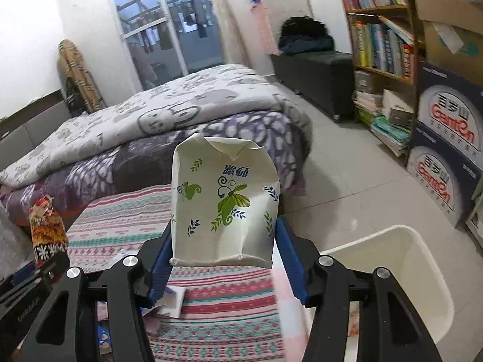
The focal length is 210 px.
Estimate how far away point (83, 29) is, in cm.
175.1
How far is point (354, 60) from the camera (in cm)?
85.0
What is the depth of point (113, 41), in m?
1.955
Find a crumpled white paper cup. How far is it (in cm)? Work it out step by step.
Location: (223, 199)
Edge pixels: (224, 265), (226, 137)
Size in the image = √((226 − 224)² + (265 − 137)²) = 128 px
Actual size ≈ 6.3 cm
Depth = focal length × actual size ÷ size in the image = 210 × 6.3 ÷ 128 = 10.3 cm
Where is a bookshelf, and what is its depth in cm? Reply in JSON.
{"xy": [379, 36], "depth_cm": 59.8}
